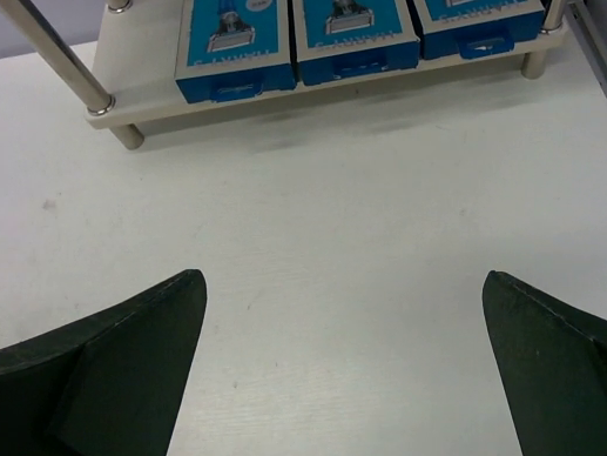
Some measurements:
<question>Tool tip moves 70 centimeters along its heading. Still short of the light blue pack located at (233, 57) afterwards?</question>
<answer>no</answer>
<question>How far does the light blue pack located at (233, 57) sit to either side of the jaws? (in cm) Roughly is fine. Number only. Positive means left.</question>
<answer>10</answer>
